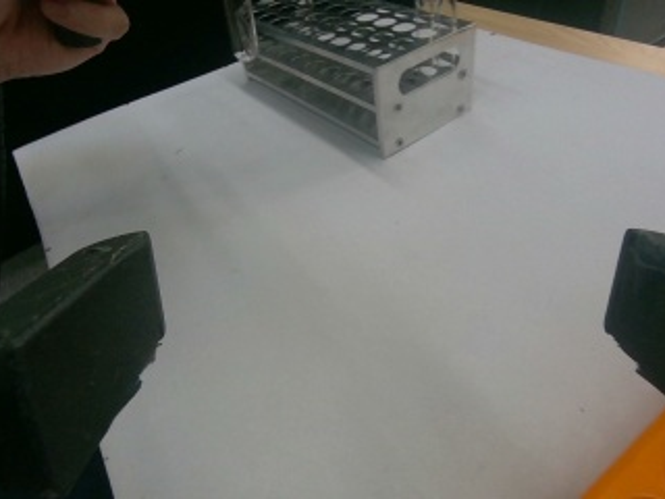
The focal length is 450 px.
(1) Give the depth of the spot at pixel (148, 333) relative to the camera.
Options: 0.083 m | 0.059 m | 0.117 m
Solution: 0.083 m
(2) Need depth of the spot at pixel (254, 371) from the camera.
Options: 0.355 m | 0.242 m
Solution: 0.242 m
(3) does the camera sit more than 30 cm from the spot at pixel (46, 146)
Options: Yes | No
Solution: Yes
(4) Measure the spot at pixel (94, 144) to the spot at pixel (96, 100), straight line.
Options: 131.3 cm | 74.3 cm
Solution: 74.3 cm
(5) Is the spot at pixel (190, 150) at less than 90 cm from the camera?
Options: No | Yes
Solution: Yes
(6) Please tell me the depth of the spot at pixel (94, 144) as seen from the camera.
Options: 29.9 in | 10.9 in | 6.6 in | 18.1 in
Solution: 18.1 in
